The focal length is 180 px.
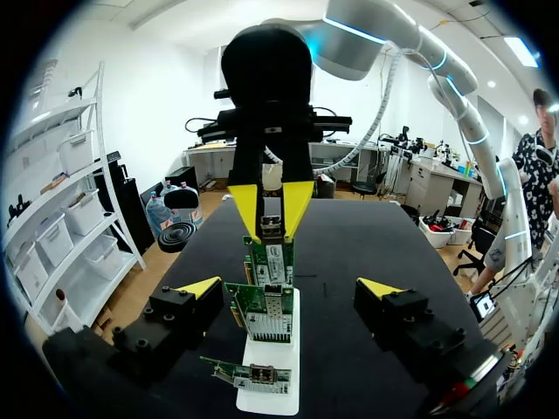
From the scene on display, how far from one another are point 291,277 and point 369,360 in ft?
0.60

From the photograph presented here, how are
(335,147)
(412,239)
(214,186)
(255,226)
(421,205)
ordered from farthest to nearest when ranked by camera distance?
(214,186), (335,147), (421,205), (412,239), (255,226)

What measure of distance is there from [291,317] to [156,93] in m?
2.78

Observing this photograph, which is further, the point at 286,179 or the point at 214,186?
the point at 214,186

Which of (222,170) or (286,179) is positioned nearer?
(286,179)

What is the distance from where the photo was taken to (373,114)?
244.4 centimetres

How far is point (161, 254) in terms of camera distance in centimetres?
145.8

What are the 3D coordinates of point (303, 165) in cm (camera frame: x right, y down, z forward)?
(1.3, -4.1, 15.2)

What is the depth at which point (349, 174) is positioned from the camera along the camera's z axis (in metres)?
2.88

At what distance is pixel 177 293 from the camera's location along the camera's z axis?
0.217 feet

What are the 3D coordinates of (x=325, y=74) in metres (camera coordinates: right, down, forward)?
(0.590, -2.188, 2.245)

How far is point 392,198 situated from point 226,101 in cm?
317.7

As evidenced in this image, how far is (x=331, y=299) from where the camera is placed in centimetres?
30.0

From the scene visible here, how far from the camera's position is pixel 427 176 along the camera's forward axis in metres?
1.45

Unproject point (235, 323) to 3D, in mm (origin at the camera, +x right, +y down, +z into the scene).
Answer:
(-87, 182, 256)

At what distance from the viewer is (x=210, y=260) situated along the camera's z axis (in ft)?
1.27

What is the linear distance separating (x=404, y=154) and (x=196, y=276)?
233.8 centimetres

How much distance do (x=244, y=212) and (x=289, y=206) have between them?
37mm

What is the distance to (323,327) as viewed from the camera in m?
0.25

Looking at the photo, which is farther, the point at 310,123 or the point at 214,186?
the point at 214,186

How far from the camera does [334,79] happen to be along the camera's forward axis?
2268mm

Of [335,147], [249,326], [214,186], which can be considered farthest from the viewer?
[214,186]

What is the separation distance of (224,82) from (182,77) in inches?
30.78
